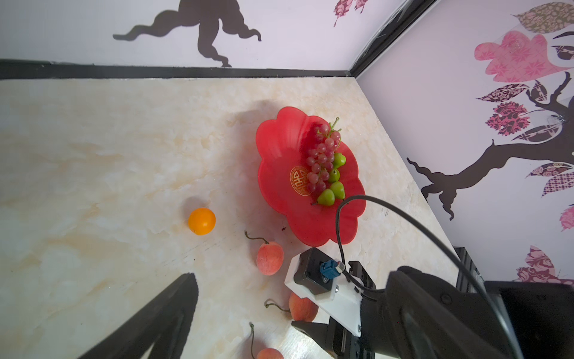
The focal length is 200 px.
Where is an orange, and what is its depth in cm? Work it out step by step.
Pixel: (202, 217)
Edge pixels: (202, 208), (202, 234)
Size in pixels = 234 - 208 = 26 px
Real size ≈ 3.1 cm
Depth = focal length × real size / size in pixels = 200 × 3.1 / 26 = 23.8 cm
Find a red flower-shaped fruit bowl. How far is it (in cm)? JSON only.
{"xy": [284, 137], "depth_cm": 39.9}
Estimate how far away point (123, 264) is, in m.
0.215
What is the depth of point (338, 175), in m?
0.427
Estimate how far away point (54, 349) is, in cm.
17.2
